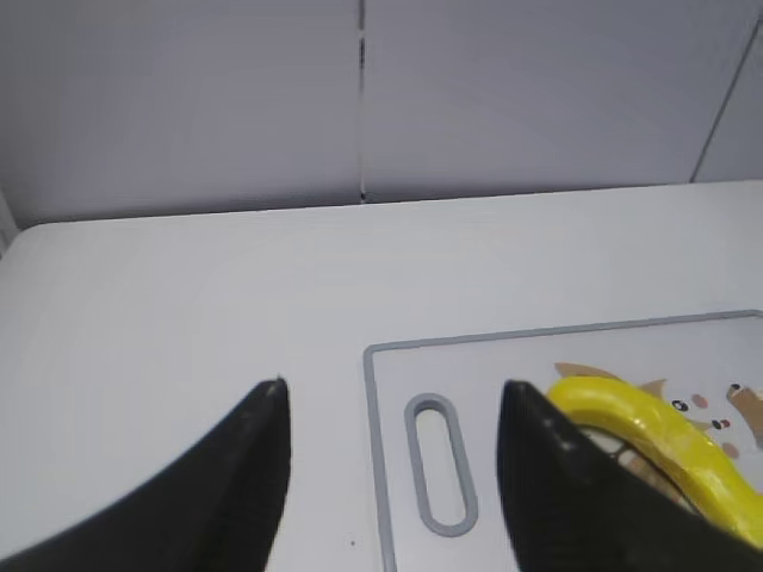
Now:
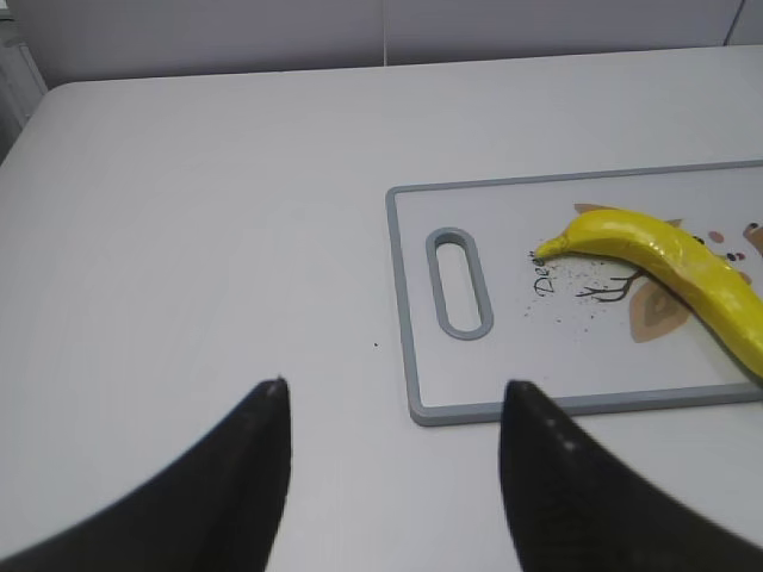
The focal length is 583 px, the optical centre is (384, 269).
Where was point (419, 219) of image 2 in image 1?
[397, 383]
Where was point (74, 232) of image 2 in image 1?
[34, 402]
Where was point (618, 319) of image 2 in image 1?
hidden
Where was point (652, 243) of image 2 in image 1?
[632, 416]
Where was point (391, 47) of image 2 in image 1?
[369, 181]
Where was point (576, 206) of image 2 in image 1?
[556, 366]
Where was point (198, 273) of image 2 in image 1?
[163, 451]
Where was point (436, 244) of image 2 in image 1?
[416, 412]
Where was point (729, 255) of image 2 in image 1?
[714, 422]
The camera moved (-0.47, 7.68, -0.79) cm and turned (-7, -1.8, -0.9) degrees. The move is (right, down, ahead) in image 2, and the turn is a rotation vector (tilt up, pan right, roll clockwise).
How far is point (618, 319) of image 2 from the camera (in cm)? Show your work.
Same point in image 1: hidden, so can't triangulate
Depth by eye ≈ 42.0 cm
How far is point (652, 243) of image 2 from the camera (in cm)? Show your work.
Same point in image 1: (632, 416)
Lens distortion: small
With the camera's turn undone = (632, 416) rotated by (7, 1.8, 0.9) degrees = (646, 348)
Disparity in y = 348 - 243 = 105 px
Pixels from centre = 348 - 269 = 79 px
Depth = (focal length · move down - pixels from centre · move ahead) / disparity = (583 · 7.68 - 79 · (-0.79)) / 105 = (4477.44 - (-62.41)) / 105 = 4539.85 / 105 = 43.2 cm
